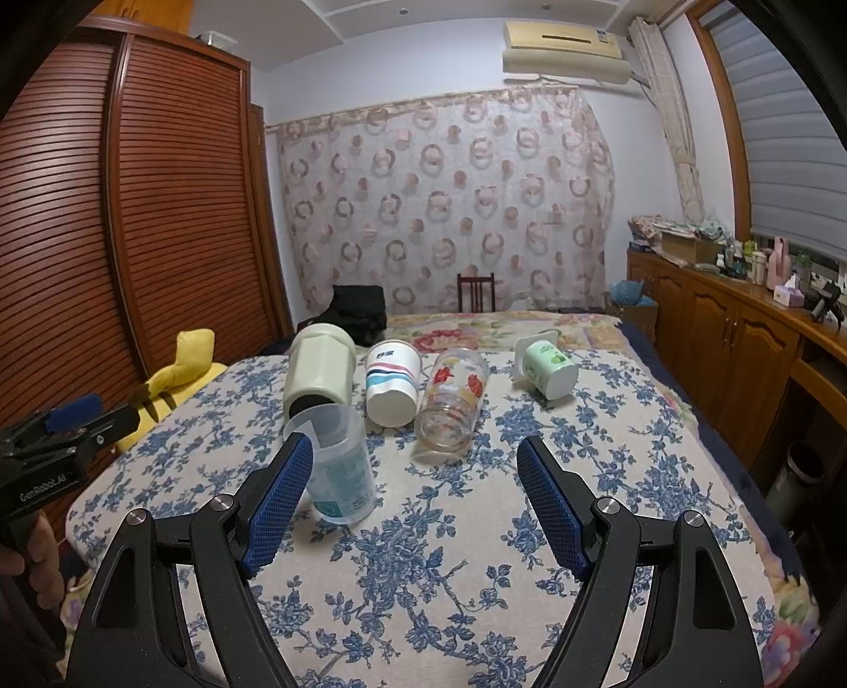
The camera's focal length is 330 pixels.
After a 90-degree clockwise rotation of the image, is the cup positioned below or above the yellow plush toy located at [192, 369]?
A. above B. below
B.
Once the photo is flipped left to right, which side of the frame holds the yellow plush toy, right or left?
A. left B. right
B.
